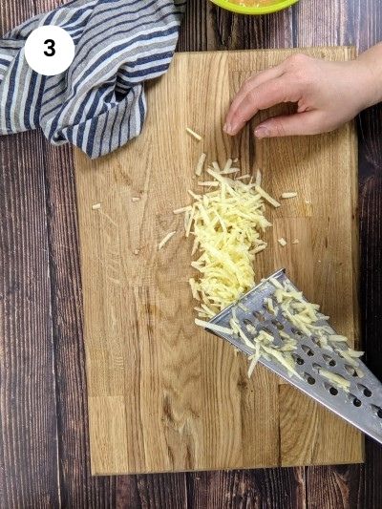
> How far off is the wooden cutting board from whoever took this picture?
101.9 centimetres
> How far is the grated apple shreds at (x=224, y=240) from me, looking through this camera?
98.4 centimetres
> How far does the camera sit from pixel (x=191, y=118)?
100.4 centimetres
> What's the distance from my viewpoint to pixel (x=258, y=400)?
103.0 centimetres
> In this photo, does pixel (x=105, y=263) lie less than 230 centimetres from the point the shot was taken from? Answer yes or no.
Yes
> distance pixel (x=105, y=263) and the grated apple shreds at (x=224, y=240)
13.5 centimetres
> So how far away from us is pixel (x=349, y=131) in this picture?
100.1 centimetres
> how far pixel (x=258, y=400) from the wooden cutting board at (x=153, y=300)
16.0 centimetres
